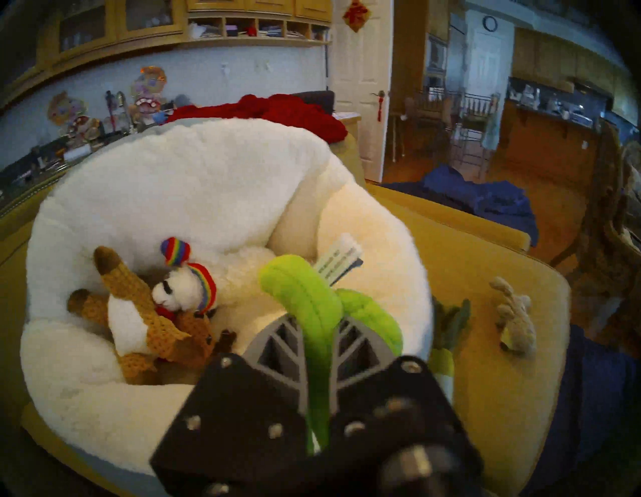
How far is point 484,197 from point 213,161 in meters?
2.625

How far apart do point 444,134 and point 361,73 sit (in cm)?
179.6

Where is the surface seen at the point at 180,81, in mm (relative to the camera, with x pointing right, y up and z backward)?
(-1014, 1216, -1531)

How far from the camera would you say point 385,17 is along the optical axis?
1782mm

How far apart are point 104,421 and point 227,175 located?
0.276 metres

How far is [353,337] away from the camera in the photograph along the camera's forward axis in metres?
0.099

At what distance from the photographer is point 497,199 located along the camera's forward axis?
2.199 metres

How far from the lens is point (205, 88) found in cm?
168.4

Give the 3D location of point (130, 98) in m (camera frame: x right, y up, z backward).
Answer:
(-1.268, 1.006, -1.340)

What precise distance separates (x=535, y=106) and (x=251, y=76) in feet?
11.771

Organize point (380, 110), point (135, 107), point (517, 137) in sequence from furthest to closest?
point (517, 137)
point (380, 110)
point (135, 107)

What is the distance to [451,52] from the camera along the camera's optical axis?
3118mm

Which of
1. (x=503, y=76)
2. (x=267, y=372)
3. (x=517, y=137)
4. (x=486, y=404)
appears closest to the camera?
(x=267, y=372)

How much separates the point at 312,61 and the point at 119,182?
274.1 centimetres

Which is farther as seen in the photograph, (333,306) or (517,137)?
(517,137)

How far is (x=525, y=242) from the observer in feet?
2.282

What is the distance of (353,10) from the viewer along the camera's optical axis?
1.899 meters

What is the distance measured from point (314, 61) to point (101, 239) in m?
2.804

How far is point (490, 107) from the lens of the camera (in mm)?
2466

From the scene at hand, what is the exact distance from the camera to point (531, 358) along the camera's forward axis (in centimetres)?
34.8

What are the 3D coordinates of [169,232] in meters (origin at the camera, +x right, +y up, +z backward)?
(-0.175, 0.019, -0.269)

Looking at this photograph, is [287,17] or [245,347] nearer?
[245,347]

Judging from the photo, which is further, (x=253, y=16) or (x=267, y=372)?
(x=253, y=16)
